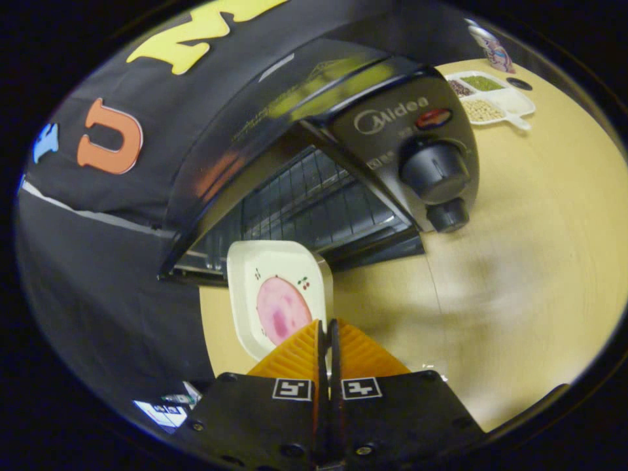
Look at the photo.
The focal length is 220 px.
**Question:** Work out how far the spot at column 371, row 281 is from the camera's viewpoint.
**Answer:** 9 in.

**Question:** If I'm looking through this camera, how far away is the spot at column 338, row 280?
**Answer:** 11 in.

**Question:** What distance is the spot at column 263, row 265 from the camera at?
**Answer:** 9 in.

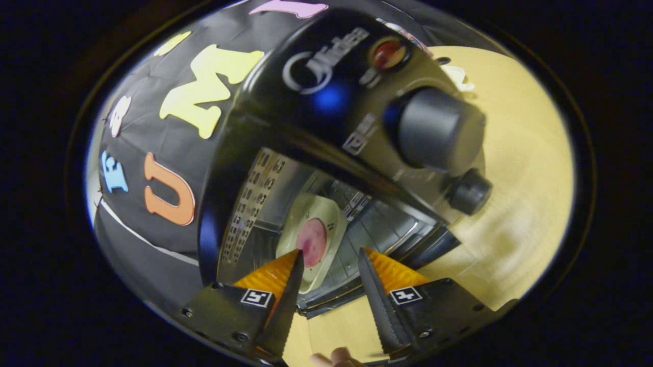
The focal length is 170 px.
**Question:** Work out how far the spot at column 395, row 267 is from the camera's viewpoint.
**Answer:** 4 in.

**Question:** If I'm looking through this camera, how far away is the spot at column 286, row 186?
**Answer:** 18 in.

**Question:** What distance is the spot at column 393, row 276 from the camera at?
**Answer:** 3 in.

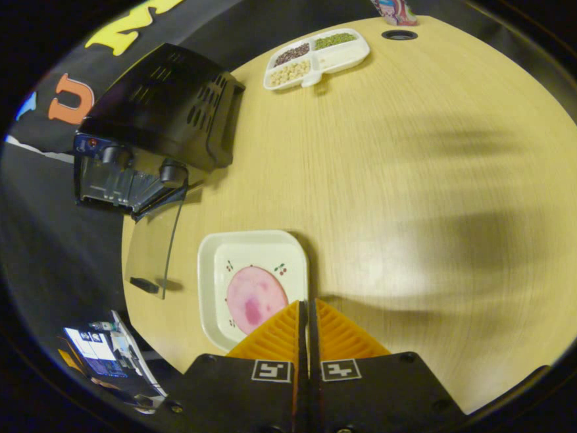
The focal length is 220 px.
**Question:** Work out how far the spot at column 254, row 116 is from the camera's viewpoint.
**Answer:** 10 in.

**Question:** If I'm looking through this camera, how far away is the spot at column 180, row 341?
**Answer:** 11 in.

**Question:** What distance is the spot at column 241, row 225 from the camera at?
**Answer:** 9 in.

